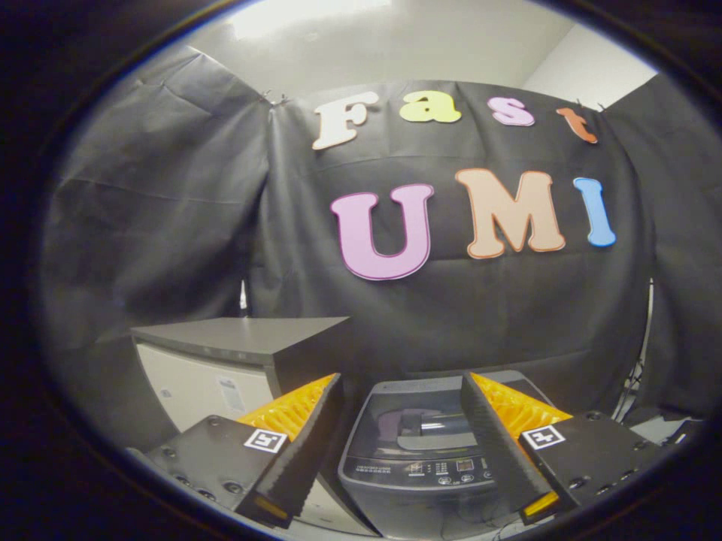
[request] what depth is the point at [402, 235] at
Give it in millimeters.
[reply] About 645 millimeters.
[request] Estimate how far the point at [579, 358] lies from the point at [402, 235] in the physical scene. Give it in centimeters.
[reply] About 69.9 centimeters.
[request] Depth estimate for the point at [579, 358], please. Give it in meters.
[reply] About 0.476 meters.
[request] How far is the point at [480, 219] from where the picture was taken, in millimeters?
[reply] About 595 millimeters.
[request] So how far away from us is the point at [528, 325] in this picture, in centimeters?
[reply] About 53.6 centimeters.
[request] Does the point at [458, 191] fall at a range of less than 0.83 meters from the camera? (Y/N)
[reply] Y.
